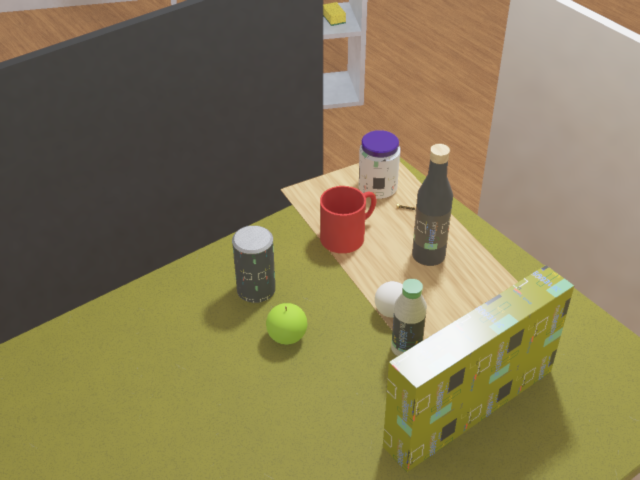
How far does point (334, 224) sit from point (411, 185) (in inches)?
9.85

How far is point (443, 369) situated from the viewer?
114.5 cm

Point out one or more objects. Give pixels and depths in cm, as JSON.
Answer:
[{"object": "box", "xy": [473, 366], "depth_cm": 119.4}, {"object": "bottle", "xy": [408, 317], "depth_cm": 133.9}]

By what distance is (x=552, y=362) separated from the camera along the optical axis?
1.366 metres

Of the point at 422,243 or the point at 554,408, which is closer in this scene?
the point at 554,408

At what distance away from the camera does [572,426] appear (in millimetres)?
1310

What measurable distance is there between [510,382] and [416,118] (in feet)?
6.548

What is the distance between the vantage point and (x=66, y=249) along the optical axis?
1755mm

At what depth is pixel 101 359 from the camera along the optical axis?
1407 mm

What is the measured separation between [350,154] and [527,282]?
1823mm

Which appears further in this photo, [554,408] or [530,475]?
[554,408]

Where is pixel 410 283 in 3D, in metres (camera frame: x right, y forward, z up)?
(0.135, 1.331, -0.065)

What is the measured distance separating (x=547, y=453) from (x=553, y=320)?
7.51 inches

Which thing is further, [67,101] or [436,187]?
[67,101]

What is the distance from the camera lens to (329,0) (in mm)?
3844

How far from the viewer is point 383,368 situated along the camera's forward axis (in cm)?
139.1

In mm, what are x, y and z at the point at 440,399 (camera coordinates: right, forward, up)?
(161, 1187, -213)

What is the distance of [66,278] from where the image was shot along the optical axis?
1797 mm
